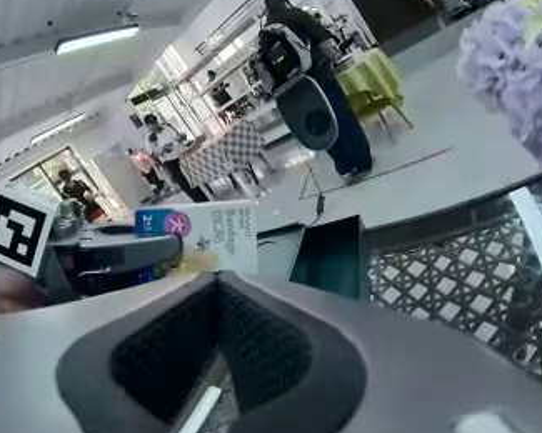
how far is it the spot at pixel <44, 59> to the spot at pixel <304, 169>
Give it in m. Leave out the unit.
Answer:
3.20
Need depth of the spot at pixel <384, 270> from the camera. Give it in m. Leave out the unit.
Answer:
0.44
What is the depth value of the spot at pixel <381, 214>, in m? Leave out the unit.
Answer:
1.53
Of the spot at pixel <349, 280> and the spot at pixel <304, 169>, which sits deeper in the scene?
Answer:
spot at pixel <304, 169>
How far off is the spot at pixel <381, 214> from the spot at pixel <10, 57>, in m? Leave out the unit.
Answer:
3.30
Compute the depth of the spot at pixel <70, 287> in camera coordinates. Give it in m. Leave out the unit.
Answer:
0.19
